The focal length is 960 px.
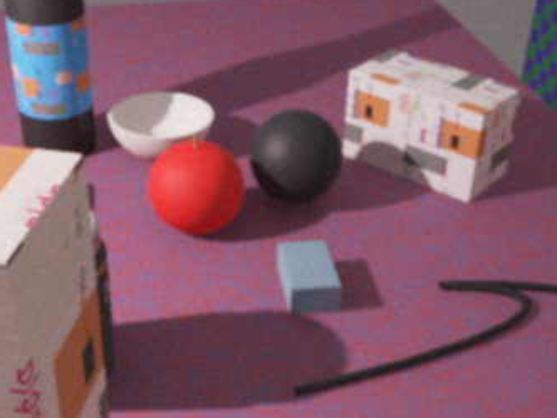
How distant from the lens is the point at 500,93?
0.75 metres

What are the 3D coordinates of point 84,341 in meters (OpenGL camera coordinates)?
(-0.080, -0.055, -0.392)

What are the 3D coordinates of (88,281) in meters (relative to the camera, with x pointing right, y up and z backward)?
(-0.078, -0.030, -0.389)

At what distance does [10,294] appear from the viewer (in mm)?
311

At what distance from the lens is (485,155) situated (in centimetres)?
74.8

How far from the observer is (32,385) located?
0.34 metres

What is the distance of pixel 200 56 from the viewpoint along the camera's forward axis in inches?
38.91

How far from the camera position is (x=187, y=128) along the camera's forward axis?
2.708ft

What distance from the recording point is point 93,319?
401 mm

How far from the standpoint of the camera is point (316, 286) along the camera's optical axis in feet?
2.02

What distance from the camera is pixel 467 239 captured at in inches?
27.91
